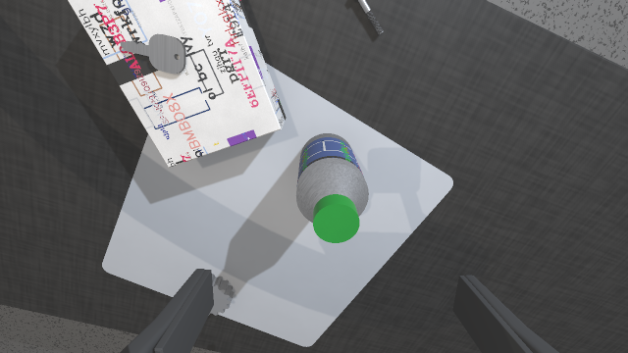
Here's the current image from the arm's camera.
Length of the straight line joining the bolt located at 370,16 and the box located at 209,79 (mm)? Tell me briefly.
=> About 142mm.
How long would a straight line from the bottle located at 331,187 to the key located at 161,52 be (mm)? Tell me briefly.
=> Somewhere around 155mm.
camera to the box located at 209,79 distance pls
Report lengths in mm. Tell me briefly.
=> 206mm from the camera.
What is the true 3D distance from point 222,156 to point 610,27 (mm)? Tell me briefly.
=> roughly 1395mm
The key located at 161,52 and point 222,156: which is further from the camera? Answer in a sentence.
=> My answer is point 222,156.
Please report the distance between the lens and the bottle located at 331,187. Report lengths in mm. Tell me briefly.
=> Roughly 185mm.
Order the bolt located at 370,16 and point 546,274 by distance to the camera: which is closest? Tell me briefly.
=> Should be the bolt located at 370,16.
